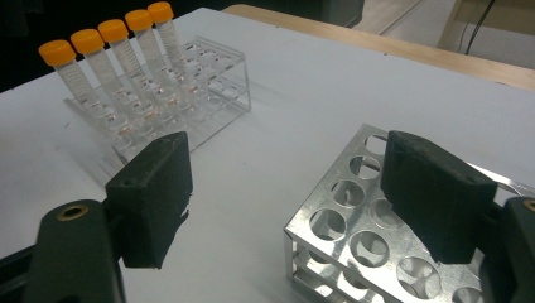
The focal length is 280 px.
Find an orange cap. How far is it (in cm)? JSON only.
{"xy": [56, 52], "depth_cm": 20.1}
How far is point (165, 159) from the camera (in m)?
0.080
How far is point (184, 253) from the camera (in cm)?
21.5
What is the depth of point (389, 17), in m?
2.189
